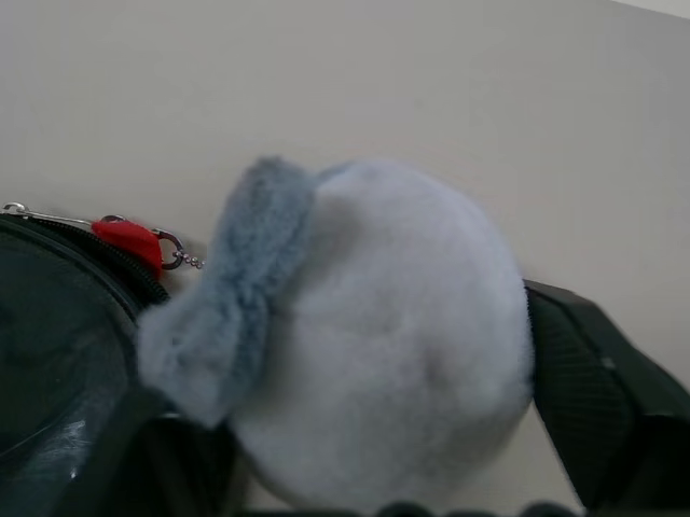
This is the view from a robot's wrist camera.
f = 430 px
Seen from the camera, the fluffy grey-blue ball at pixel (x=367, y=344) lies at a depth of 6.8 centimeters.
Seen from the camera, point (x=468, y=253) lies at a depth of 7.4 centimeters.
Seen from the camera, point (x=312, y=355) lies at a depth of 6.8 centimeters.
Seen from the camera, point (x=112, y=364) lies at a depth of 11.2 centimeters.
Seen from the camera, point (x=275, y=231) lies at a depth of 6.5 centimeters.
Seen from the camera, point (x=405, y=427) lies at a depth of 6.8 centimeters.
